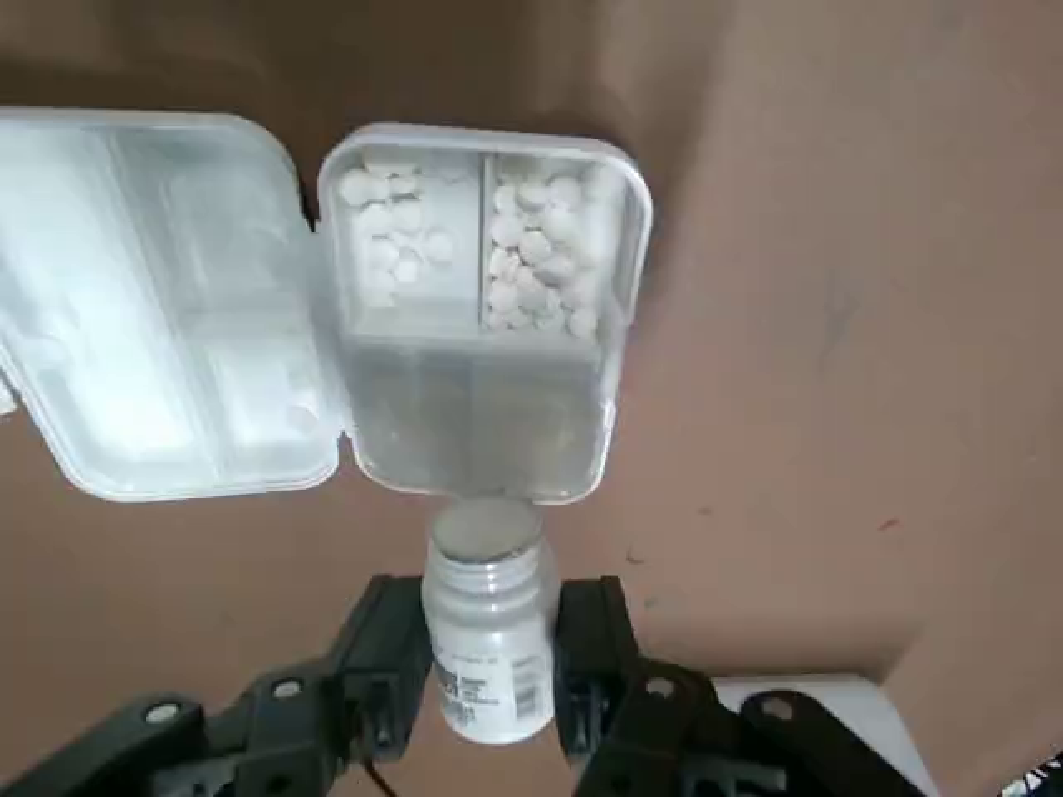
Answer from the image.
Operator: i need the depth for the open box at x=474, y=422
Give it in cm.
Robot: 18.4
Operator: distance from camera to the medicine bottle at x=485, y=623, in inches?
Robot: 4.8
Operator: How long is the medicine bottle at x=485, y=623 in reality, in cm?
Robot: 5.3
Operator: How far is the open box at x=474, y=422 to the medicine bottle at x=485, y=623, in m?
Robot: 0.074
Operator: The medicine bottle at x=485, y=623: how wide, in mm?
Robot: 26
